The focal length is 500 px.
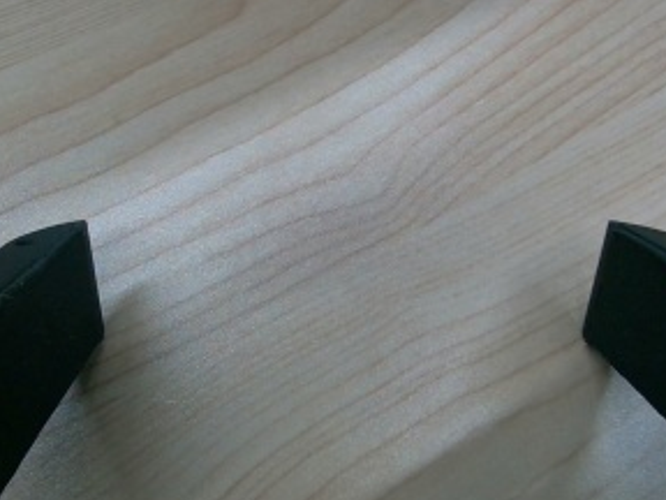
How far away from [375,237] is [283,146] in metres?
0.04

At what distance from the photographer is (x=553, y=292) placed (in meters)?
0.14

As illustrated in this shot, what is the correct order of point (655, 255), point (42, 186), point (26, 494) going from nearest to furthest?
point (655, 255) → point (26, 494) → point (42, 186)

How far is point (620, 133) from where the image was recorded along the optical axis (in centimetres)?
16.2

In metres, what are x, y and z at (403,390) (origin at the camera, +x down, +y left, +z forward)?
(0.035, -0.017, 0.127)

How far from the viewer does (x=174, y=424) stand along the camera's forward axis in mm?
120

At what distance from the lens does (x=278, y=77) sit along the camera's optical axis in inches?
6.34

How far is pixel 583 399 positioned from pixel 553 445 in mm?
14

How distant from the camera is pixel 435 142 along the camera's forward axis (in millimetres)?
156

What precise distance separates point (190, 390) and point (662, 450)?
0.12m

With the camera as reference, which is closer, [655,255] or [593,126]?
[655,255]

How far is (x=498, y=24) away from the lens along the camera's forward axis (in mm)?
176

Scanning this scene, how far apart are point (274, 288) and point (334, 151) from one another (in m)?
0.05

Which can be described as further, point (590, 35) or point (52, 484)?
point (590, 35)

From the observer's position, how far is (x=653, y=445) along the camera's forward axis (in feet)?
0.42

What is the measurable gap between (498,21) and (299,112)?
7.9 cm

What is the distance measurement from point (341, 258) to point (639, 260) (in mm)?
71

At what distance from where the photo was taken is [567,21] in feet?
0.58

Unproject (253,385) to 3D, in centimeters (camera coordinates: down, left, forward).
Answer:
(3.4, 2.0, 12.5)

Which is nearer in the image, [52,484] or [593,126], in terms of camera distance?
[52,484]

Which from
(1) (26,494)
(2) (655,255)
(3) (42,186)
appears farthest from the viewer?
(3) (42,186)

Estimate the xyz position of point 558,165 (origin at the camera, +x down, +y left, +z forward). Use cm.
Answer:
(-2.6, -6.8, 15.5)

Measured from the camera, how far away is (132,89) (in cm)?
15.6
